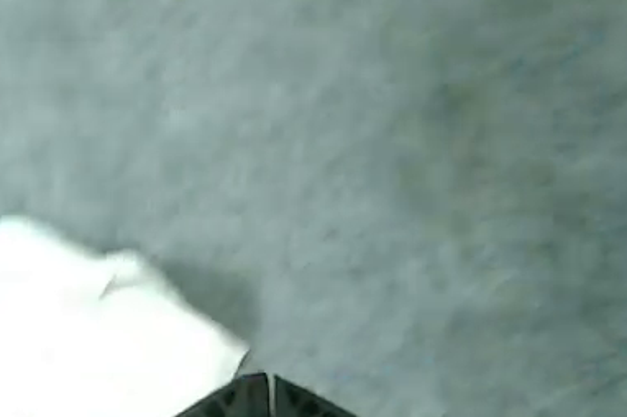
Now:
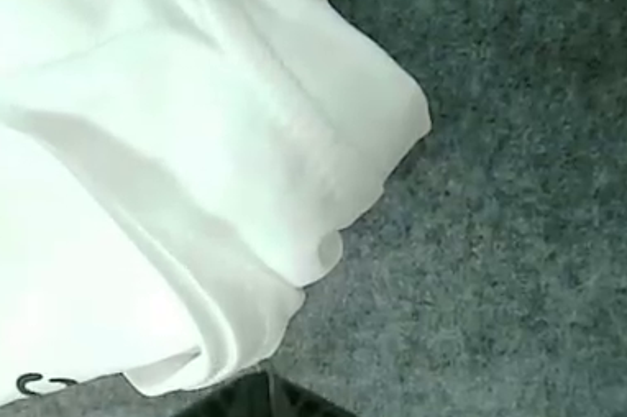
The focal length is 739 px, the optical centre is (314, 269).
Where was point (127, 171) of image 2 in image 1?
out of view
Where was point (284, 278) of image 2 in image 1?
out of view
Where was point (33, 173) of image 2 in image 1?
out of view
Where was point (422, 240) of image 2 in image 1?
out of view
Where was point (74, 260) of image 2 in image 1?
out of view
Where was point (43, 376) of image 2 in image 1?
out of view
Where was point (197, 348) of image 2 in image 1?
out of view
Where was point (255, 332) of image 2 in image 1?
out of view
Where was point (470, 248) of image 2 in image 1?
out of view
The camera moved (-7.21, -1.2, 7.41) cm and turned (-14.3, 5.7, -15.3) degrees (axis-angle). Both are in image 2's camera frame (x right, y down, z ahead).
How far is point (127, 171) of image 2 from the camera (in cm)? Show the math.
In image 1: out of view, so can't triangulate
Depth ≈ 15.5 cm
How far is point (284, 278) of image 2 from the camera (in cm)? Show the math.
In image 1: out of view, so can't triangulate
Depth ≈ 16.8 cm
